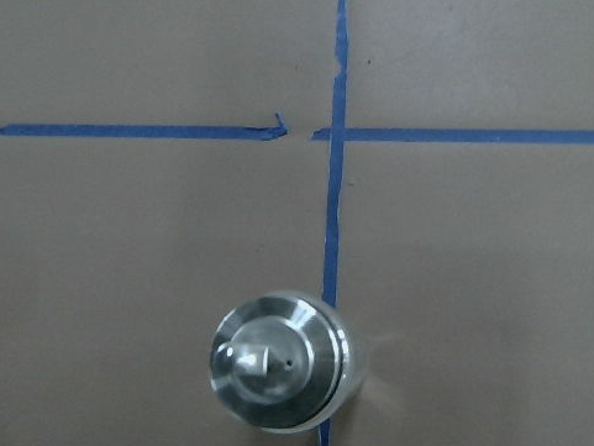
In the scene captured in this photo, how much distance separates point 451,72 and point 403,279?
0.157 m

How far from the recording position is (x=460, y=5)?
42.2cm

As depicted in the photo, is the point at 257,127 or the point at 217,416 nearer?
the point at 217,416

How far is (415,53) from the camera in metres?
0.419

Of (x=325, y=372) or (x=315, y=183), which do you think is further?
(x=315, y=183)

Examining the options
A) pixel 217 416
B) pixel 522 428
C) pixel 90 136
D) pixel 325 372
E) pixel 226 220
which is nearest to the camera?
pixel 325 372

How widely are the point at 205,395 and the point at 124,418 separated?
0.189 ft

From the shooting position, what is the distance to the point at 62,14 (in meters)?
0.466

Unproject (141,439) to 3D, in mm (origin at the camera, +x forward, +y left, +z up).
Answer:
(389, 104, -144)

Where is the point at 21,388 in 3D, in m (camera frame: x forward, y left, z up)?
(0.407, 0.191, -0.115)

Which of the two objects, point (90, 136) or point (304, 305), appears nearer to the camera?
point (304, 305)

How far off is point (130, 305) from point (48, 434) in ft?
0.329

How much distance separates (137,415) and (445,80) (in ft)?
1.044

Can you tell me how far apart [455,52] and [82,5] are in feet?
0.977

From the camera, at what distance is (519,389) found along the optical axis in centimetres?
36.2

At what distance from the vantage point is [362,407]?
0.373 meters

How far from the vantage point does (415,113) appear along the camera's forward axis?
1.344 feet

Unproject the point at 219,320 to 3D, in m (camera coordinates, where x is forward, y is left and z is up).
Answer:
(0.398, 0.053, -0.067)

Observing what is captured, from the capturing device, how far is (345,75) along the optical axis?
1.388ft

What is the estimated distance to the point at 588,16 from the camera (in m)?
0.407

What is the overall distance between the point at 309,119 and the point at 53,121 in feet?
0.648

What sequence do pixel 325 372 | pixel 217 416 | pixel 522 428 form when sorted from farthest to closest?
pixel 217 416
pixel 522 428
pixel 325 372

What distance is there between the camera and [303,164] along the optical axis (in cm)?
41.3
